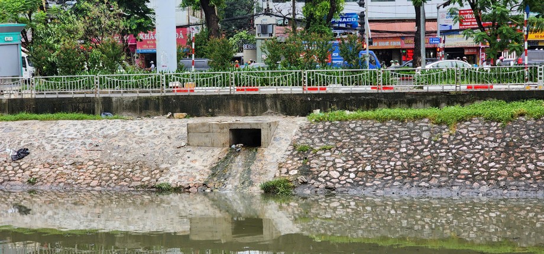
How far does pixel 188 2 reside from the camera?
33.7m

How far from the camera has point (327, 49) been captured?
878 inches

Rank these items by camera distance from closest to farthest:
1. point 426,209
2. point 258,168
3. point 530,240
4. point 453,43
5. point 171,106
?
point 530,240 → point 426,209 → point 258,168 → point 171,106 → point 453,43

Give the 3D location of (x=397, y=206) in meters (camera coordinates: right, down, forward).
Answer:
(2.50, 1.59, 13.50)

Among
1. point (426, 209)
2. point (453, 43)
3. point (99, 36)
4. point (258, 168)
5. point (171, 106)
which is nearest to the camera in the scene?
point (426, 209)

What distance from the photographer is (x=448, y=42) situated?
4372cm

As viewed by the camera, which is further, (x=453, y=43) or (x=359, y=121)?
(x=453, y=43)

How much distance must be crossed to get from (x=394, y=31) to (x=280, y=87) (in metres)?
25.3

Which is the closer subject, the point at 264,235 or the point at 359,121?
the point at 264,235

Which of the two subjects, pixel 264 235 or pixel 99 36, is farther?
pixel 99 36

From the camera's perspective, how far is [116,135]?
60.8 feet

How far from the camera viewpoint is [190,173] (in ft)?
53.8

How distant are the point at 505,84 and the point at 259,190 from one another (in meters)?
7.85

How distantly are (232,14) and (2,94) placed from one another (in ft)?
113

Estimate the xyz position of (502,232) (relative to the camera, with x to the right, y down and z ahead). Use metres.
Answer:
(3.80, 1.74, 11.09)

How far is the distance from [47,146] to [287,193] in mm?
7196

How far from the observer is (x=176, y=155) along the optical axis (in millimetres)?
17250

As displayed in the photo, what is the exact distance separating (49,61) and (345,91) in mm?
11562

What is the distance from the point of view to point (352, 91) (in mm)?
19453

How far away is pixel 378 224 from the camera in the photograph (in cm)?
1200

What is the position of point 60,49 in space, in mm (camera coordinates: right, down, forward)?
(-7639, -2789, 24359)

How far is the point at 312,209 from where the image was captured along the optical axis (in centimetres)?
1343

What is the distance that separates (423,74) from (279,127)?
4398mm
